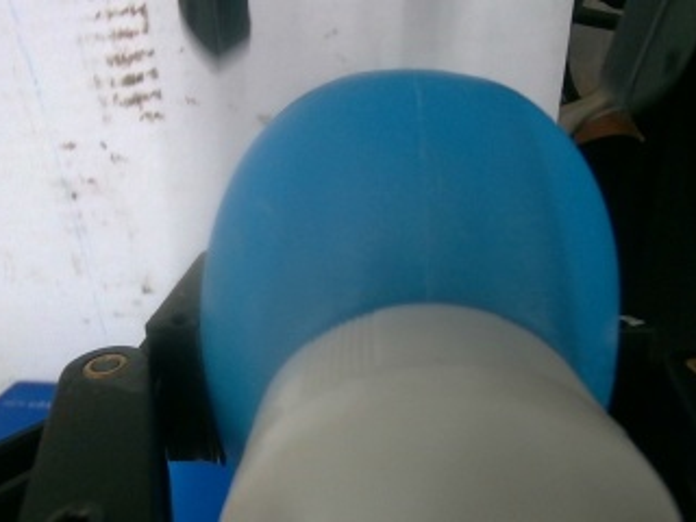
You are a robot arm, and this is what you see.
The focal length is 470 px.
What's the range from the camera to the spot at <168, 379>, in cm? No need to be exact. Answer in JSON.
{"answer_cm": 9}
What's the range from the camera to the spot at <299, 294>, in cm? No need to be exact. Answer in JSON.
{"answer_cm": 8}
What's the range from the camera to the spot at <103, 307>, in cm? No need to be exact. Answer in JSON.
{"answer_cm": 33}
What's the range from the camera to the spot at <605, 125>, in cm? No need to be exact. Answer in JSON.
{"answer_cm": 62}
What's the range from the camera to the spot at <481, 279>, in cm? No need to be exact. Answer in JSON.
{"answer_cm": 8}
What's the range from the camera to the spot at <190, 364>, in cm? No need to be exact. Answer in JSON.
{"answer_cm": 9}
